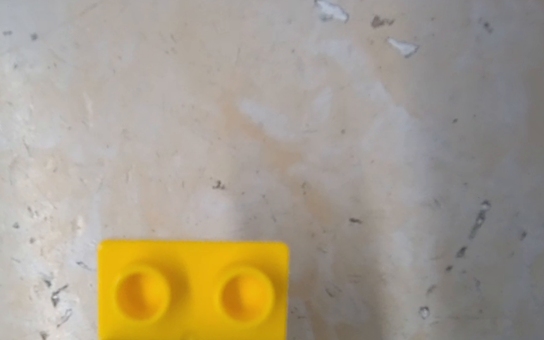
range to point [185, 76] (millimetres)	130
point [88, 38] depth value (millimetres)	128
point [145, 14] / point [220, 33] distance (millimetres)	23
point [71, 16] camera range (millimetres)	128
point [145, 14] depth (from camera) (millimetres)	130
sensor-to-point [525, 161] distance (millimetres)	137
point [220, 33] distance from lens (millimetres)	132
